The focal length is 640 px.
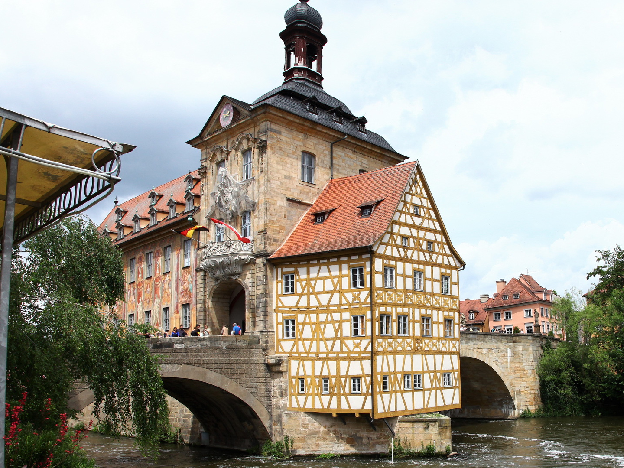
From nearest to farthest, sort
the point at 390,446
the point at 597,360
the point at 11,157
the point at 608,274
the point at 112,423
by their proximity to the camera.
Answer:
the point at 11,157 < the point at 112,423 < the point at 390,446 < the point at 597,360 < the point at 608,274

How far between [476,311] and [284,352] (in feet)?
154

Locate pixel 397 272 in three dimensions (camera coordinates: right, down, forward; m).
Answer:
(2.94, 1.34, 21.93)

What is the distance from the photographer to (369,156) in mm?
27924

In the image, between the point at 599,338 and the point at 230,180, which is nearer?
the point at 230,180

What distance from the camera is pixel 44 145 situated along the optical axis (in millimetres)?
6303

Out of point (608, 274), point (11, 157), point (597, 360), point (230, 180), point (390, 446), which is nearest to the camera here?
point (11, 157)

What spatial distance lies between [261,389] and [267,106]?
10.1m

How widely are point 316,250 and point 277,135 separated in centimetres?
503

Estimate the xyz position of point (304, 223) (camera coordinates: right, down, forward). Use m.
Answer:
(-0.27, -0.39, 24.28)

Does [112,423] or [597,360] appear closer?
[112,423]

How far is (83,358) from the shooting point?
46.6 ft

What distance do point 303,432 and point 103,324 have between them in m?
9.25

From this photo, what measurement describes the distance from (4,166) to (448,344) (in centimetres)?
1971

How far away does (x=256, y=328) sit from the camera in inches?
889

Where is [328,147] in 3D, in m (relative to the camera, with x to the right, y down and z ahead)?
(0.68, -3.52, 26.07)

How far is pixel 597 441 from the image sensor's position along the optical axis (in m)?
23.9

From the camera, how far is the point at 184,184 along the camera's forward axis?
118ft

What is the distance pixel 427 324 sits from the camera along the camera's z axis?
23.0 meters

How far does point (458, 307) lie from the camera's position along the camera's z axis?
2502cm

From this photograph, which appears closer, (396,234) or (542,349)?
(396,234)

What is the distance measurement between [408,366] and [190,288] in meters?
11.9

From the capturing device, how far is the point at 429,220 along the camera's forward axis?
24.0m
